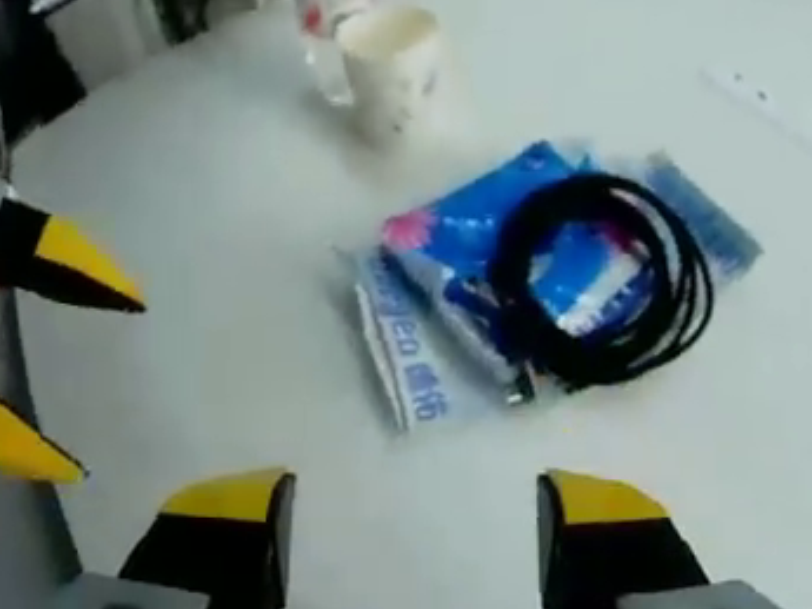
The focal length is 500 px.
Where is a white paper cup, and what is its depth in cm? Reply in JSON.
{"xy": [396, 92], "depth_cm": 30.1}
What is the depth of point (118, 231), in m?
0.323
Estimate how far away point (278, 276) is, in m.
0.282
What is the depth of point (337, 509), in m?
0.195
